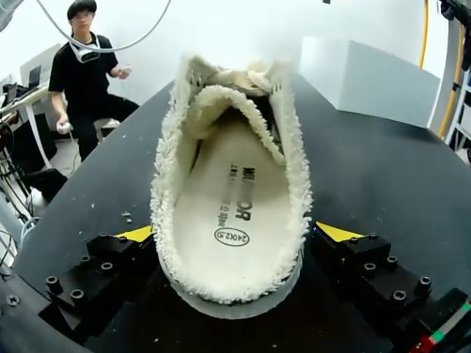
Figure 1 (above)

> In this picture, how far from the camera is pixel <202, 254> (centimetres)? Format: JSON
{"value_cm": 8.3}
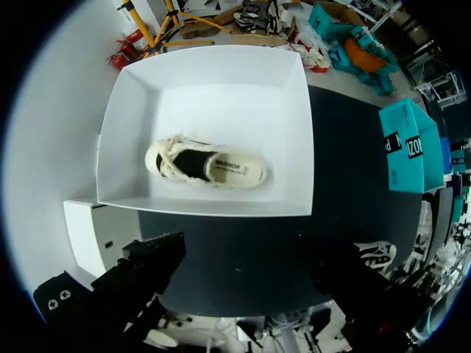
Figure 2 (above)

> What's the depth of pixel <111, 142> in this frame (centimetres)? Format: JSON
{"value_cm": 23.5}
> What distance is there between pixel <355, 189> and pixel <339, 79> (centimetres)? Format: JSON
{"value_cm": 151.7}
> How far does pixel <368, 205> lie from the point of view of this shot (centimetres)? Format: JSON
{"value_cm": 34.9}
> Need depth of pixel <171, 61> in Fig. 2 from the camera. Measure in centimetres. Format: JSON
{"value_cm": 22.9}
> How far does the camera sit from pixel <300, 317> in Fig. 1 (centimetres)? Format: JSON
{"value_cm": 8.5}
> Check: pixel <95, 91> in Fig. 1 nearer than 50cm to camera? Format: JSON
{"value": false}
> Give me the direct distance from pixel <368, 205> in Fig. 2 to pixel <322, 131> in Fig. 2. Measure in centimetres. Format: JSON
{"value_cm": 26.8}
